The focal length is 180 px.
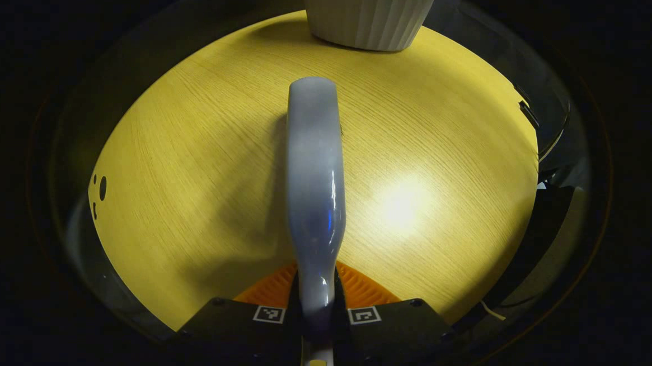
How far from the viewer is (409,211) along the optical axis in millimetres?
156

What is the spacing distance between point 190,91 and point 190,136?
0.306 feet

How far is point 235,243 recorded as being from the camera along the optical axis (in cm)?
13.9

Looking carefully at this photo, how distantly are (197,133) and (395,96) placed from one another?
0.233m

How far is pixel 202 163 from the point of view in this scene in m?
0.149

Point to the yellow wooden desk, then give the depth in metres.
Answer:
[196, 162], 0.148 metres

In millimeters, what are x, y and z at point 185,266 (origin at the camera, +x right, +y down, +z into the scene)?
(-148, 102, 126)

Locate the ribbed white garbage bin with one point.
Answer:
(366, 11)

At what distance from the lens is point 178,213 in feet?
0.449

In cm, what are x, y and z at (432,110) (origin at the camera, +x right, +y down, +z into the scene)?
(13.7, -10.4, 18.1)

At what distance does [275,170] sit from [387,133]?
0.116 meters

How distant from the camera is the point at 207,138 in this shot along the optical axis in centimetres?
15.4

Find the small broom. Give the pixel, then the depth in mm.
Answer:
(315,190), 98 mm

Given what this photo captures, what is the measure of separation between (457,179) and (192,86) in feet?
1.224

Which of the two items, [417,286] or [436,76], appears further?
[436,76]

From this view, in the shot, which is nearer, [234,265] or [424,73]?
[234,265]

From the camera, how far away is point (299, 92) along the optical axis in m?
0.110

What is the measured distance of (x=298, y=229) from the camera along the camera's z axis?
95 millimetres

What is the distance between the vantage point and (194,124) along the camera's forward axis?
0.508 ft
